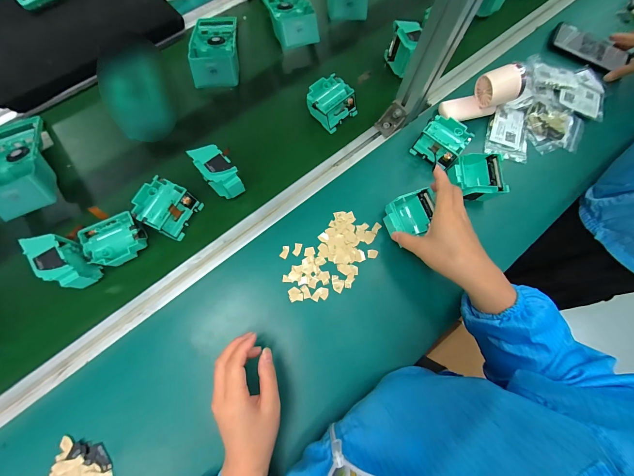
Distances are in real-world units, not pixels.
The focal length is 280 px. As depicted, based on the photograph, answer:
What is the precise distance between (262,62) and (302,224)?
1.169 ft

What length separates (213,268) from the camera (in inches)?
16.87

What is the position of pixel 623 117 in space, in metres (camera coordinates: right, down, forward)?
(0.549, -0.215, 0.496)

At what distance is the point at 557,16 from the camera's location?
0.582m

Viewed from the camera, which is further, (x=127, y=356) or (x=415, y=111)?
(x=415, y=111)

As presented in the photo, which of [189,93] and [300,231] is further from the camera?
[189,93]

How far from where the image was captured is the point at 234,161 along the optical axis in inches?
17.92

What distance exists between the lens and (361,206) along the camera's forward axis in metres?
0.473

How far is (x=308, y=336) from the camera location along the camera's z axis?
1.359ft

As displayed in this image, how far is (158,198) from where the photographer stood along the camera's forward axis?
0.422 metres

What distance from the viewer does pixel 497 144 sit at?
0.520 m

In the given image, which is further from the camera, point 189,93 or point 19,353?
point 189,93

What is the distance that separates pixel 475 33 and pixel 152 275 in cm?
78.4

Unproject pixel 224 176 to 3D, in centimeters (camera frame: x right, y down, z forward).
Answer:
(-13.4, -9.0, 40.3)

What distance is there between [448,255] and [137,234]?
1.417 ft

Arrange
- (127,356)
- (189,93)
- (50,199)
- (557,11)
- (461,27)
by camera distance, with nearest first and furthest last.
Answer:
(461,27)
(127,356)
(50,199)
(189,93)
(557,11)

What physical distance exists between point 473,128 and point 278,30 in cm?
41.5

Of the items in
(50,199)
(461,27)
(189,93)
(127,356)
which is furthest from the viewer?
(189,93)

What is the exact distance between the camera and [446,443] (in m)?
0.225

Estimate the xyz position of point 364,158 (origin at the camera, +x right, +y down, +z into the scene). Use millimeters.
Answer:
(86, -143, 499)

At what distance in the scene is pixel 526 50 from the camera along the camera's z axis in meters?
0.555

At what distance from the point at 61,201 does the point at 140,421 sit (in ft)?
1.177

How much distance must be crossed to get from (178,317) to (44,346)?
7.86 inches
